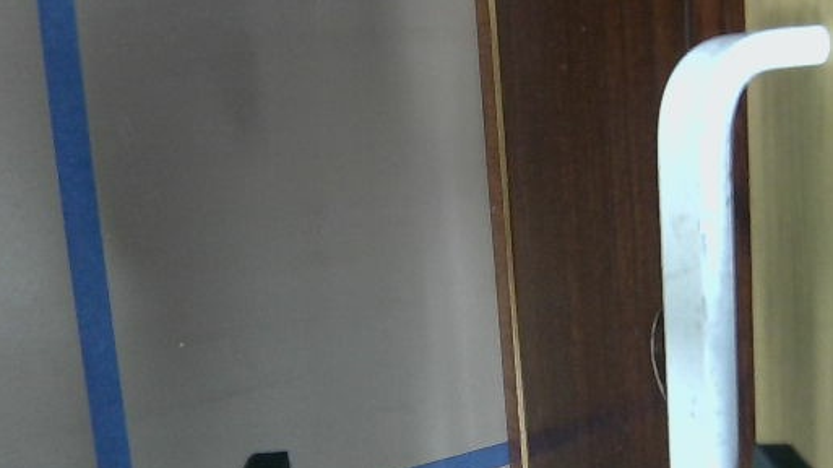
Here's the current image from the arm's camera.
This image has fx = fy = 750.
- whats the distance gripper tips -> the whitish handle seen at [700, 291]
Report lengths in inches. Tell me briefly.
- 2.2 inches, roughly.
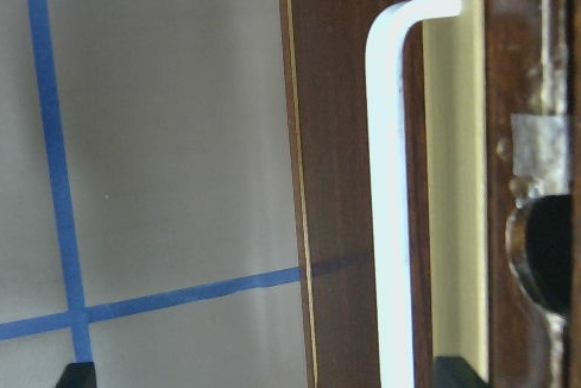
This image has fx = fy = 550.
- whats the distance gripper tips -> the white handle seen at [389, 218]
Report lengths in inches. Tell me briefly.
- 3.0 inches, roughly.
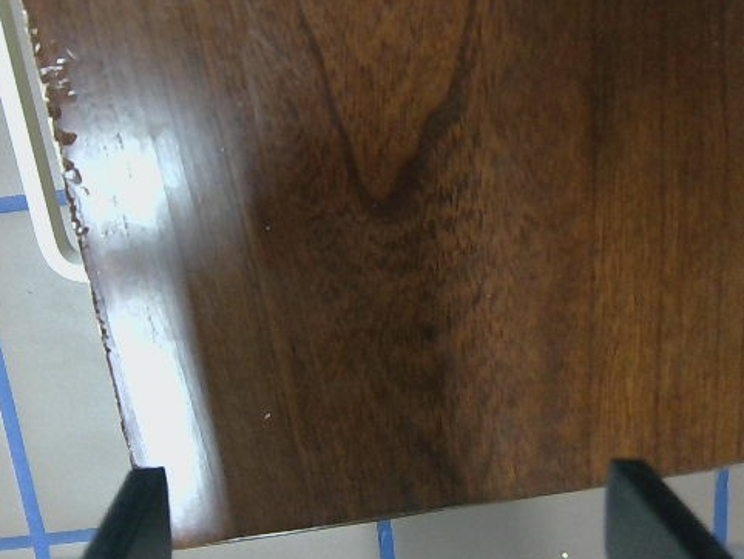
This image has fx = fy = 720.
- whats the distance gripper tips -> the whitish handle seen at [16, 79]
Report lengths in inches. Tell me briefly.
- 8.2 inches, roughly.
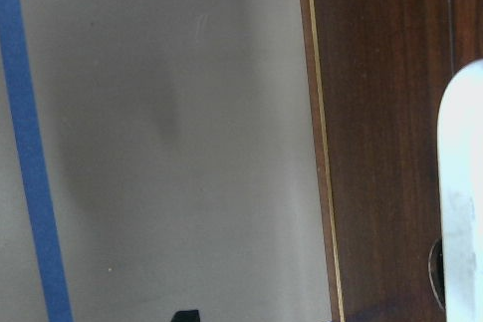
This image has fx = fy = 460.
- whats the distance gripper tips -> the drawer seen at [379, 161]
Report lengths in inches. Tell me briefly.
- 3.1 inches, roughly.
